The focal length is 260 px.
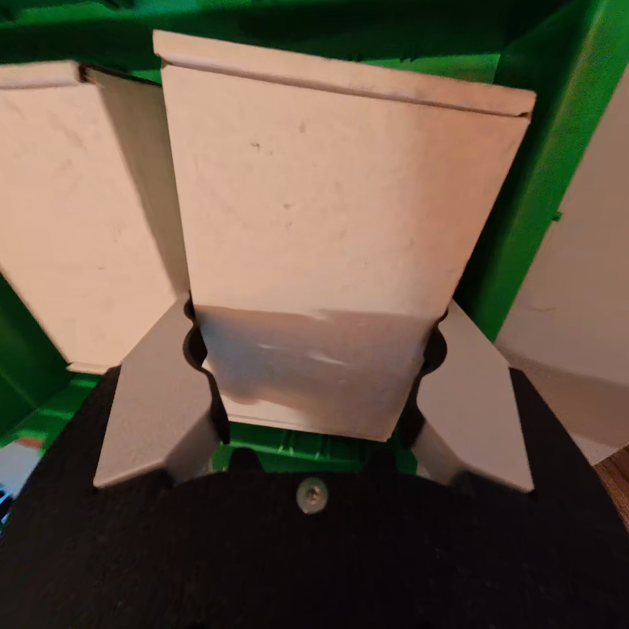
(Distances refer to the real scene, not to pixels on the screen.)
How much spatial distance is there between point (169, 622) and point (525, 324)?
0.693 feet

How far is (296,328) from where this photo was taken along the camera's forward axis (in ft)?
0.38

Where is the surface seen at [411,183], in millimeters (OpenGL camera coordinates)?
(30, 41, -82)

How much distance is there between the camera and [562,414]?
0.675 ft

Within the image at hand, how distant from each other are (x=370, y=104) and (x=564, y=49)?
62 mm

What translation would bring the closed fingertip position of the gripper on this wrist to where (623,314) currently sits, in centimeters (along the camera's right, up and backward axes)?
(18.5, -1.5, -0.5)

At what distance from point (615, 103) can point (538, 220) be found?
7.4 cm

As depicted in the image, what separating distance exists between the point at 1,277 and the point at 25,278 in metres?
0.04

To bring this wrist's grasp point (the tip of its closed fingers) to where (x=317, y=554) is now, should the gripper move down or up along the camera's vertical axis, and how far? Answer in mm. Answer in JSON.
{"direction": "down", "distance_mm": 53}

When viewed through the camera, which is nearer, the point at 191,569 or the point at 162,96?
the point at 191,569

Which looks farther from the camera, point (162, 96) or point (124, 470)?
point (162, 96)

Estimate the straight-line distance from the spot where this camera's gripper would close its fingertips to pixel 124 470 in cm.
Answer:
11.5

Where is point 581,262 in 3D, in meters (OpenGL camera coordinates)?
(0.149, 0.029, -0.147)

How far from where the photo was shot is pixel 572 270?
0.15 metres

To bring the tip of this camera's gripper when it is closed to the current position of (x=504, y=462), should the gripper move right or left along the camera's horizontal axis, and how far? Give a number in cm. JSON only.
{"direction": "right", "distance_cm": 4.3}

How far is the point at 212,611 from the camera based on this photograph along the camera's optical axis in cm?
3.8

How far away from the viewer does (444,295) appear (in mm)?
102

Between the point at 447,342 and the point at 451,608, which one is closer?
the point at 451,608

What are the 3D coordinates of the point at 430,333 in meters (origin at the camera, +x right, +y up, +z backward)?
(0.049, -0.008, -0.112)

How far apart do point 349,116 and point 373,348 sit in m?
0.09

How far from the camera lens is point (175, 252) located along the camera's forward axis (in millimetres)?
130

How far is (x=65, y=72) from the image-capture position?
0.295 feet

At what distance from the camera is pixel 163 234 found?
0.12 m

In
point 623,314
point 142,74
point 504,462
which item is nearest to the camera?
point 504,462

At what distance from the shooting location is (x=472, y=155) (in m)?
0.08

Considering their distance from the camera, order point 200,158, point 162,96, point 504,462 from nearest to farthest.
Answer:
point 504,462, point 200,158, point 162,96

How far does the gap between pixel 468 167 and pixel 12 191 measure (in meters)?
0.19
